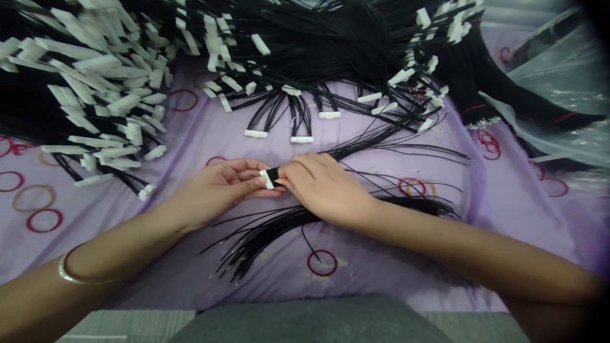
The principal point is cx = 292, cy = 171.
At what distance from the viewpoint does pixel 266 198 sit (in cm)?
19.8

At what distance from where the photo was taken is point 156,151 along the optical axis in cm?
19.3

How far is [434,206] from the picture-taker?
8.15 inches

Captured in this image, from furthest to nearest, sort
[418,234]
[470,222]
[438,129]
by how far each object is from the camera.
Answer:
[438,129] → [470,222] → [418,234]

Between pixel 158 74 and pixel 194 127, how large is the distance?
0.090m

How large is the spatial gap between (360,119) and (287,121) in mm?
113

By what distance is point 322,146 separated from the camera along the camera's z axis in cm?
21.7

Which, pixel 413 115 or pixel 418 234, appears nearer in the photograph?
pixel 418 234

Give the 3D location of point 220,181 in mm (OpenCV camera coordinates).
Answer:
(-75, 14, 156)

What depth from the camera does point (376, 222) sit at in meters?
0.143

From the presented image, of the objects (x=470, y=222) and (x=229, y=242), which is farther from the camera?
(x=470, y=222)

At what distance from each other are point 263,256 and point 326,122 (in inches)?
9.99

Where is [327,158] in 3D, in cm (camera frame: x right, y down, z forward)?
(3.9, -1.9, 17.2)

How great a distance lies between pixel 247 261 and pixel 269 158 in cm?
17.3

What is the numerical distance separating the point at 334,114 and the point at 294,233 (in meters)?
0.230

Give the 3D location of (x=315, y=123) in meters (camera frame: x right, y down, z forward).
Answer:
(0.033, -0.095, 0.226)

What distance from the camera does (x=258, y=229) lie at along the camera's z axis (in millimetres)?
188

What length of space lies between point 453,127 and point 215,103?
0.366m

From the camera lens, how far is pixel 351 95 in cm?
23.9

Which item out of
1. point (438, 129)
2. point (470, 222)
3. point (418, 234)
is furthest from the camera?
point (438, 129)

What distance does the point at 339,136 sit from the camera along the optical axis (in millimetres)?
222

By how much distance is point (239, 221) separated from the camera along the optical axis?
192mm
